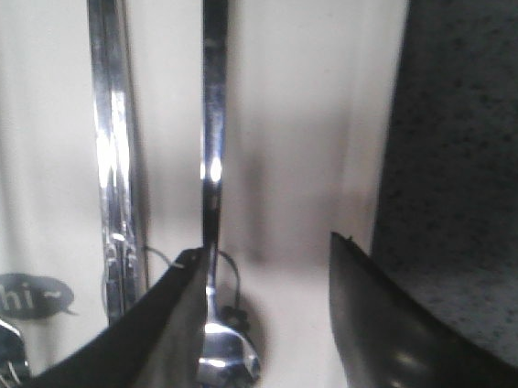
Is the metal utensil handle at (112, 81) within a radius of 5 in around the gripper fingertips? Answer yes or no.
yes
How far ahead, along the approach direction, is the fork at (0, 367) from the gripper fingers?
0.9 in
From fingertips to the spoon at (230, 361), what's the distance?
2.5 in
Which side would I find the fork at (0, 367) on relative to my fingers, left or right?
left
